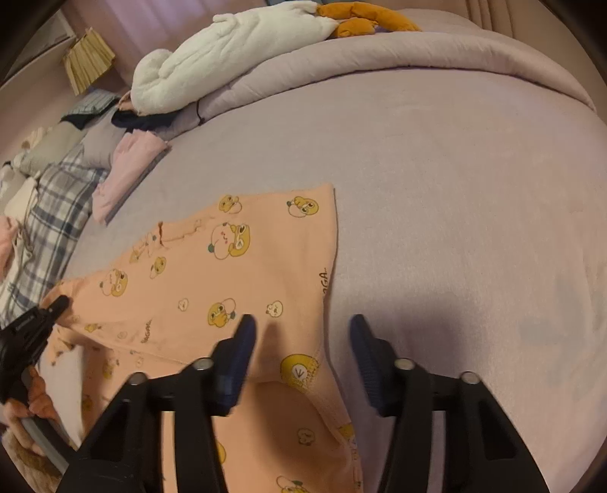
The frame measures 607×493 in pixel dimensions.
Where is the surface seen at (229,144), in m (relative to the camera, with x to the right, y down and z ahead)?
(-0.122, -0.197, 0.344)

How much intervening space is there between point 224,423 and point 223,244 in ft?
0.51

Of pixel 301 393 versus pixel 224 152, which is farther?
pixel 224 152

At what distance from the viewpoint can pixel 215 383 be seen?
0.243ft

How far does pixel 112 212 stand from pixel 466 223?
65.3 centimetres

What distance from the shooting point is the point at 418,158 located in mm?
190

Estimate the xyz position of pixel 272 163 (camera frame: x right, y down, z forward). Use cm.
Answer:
(-3.6, -11.8, 26.2)

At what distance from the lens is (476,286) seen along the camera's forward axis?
0.390 ft

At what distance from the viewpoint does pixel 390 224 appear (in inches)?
6.44

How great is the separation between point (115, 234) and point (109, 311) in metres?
0.21

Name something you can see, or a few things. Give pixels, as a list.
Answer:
- rolled duvet [379, 65]

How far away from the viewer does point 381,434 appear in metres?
0.10

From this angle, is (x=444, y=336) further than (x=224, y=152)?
No

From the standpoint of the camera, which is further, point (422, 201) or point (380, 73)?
point (380, 73)

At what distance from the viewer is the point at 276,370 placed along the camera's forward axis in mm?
137

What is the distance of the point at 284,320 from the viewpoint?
0.504ft

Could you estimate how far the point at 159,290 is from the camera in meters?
0.22

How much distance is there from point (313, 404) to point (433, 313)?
0.09m
